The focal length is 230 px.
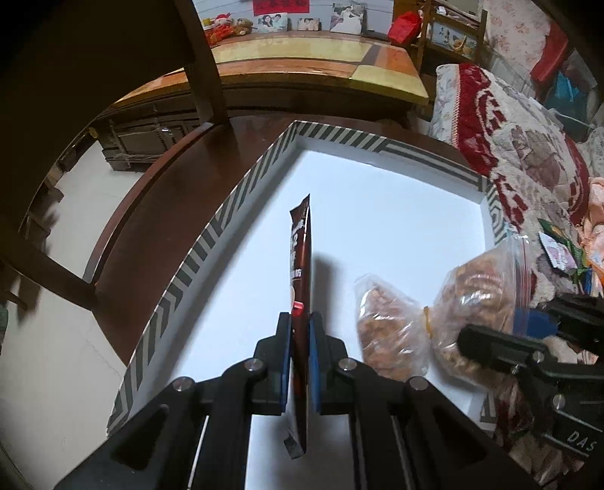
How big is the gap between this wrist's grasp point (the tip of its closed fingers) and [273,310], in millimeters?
31

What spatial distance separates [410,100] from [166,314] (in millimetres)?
516

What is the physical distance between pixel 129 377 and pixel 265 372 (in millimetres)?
105

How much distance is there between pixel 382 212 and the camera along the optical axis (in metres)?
0.194

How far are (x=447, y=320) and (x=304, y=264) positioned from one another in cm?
8.2

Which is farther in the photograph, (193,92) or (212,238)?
(193,92)

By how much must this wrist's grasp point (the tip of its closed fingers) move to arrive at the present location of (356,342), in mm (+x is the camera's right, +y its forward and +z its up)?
(38, 12, -20)

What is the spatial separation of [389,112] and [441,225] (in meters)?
0.366

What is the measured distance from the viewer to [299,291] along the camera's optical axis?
0.371 feet

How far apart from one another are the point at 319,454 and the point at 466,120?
1.768ft

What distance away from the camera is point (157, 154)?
77.1cm

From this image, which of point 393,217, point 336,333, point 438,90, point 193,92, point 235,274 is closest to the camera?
point 336,333

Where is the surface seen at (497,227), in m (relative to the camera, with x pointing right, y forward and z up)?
(0.179, 0.151, 0.029)

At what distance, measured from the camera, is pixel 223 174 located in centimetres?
23.9

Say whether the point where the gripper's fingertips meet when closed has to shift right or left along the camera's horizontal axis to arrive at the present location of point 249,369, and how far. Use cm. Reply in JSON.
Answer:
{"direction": "left", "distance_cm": 1.7}

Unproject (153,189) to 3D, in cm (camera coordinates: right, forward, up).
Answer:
(-18.0, 23.7, 8.7)

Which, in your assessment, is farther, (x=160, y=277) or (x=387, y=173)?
(x=387, y=173)

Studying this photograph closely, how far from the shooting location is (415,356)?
10.4cm

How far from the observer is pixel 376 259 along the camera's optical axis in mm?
172

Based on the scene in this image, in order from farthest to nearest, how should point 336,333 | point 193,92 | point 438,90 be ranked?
point 438,90
point 193,92
point 336,333

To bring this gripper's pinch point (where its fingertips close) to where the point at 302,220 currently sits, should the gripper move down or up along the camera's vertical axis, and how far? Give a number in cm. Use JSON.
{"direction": "up", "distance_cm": 5.6}

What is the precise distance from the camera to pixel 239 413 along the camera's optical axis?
0.054 metres

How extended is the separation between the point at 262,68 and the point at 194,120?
301 millimetres

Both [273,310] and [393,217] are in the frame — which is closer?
[273,310]

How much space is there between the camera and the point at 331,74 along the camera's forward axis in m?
0.358

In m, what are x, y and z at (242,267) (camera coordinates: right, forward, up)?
(-0.043, 0.173, -0.006)

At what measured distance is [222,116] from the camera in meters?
0.296
